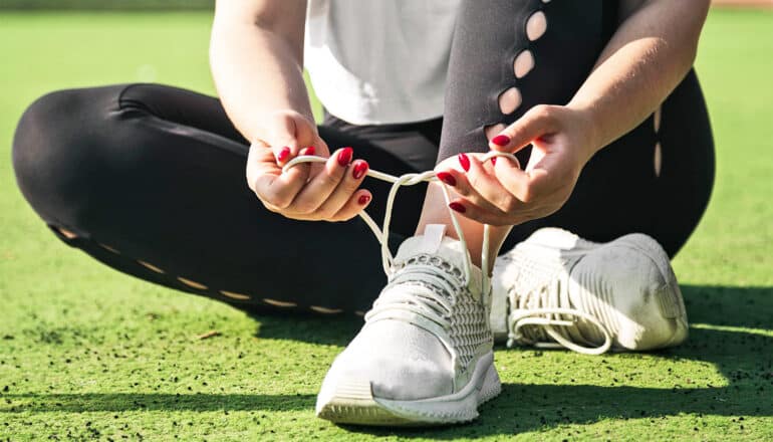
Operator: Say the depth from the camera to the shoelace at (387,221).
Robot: The camera is 1.28 meters from the shoelace at (387,221).
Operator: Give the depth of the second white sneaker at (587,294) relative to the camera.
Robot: It's about 1.40 meters away.
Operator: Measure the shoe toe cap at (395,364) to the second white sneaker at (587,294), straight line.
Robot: I get 0.28 meters.
